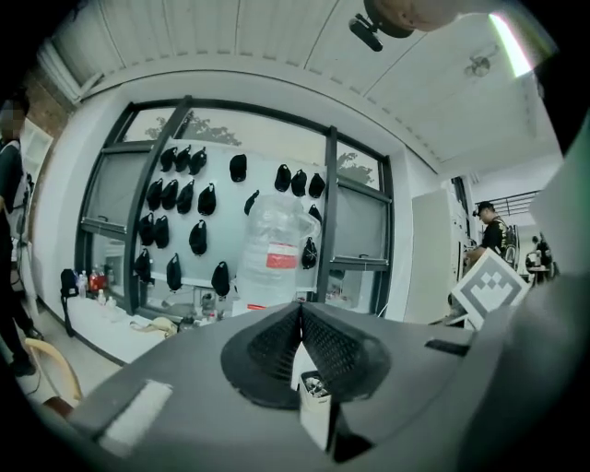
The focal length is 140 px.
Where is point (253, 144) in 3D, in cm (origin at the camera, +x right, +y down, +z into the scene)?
(-41.5, -86.8, 116.5)

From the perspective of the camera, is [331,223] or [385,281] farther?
[385,281]

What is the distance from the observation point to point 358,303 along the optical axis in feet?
4.815

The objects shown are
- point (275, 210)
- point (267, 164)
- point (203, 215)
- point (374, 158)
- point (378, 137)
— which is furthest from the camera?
point (374, 158)

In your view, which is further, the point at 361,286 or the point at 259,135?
the point at 361,286

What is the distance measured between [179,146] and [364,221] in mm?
2005

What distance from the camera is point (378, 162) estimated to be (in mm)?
1670

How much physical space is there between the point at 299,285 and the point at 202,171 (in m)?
1.329

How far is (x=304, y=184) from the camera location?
1.233 m

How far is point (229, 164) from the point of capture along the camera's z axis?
1.077 meters

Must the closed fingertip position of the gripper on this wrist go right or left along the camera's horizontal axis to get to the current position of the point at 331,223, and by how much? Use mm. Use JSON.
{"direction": "right", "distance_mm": 300}

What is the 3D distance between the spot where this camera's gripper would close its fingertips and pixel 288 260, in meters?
0.445

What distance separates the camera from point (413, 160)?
4.718ft

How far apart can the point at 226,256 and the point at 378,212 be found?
164.5cm

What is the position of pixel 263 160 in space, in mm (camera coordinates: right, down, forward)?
(-313, -677, 1169)

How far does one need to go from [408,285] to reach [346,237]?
862 millimetres

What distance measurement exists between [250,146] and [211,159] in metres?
0.381

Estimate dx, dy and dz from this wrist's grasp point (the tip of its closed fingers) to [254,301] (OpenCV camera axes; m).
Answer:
(-0.177, 0.216, 0.400)

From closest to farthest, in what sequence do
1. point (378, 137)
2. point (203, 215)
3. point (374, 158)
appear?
point (203, 215) → point (378, 137) → point (374, 158)

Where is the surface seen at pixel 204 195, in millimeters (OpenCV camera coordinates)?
(-741, -308, 966)

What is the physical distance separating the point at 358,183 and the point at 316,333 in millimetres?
1575

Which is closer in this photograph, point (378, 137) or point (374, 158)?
point (378, 137)

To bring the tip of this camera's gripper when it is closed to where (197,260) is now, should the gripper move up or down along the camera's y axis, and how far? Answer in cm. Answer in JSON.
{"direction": "down", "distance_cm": 15.3}

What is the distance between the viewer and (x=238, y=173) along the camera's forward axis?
105.5 centimetres

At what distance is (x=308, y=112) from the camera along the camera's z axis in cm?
119.6

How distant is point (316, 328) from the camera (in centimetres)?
8.9

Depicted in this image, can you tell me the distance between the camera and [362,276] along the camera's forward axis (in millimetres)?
1492
